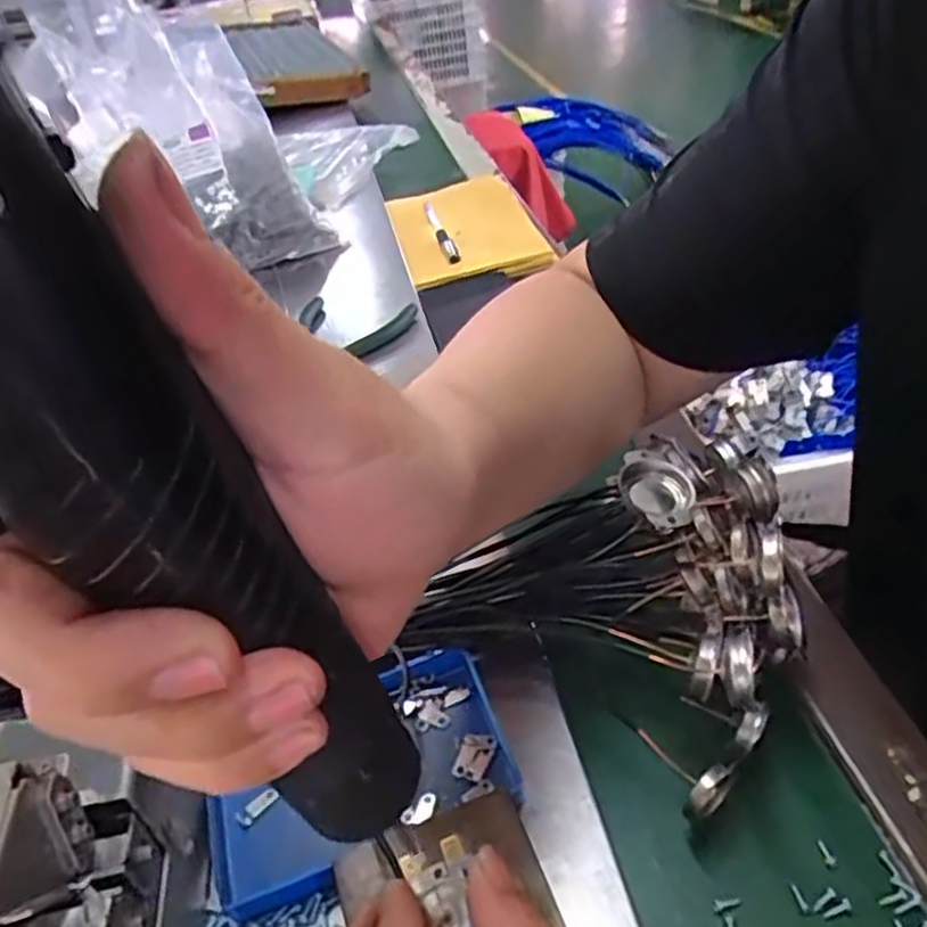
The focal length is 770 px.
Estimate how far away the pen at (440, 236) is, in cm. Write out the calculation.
Edge pixels: (424, 202), (458, 263)
Real size across the view ≈ 6.4 cm
Size in the image = √((458 - 424)² + (263 - 202)²) = 70 px
Distance = focal length · real size / size in the image = 770 · 6.4 / 70 = 70.4 cm
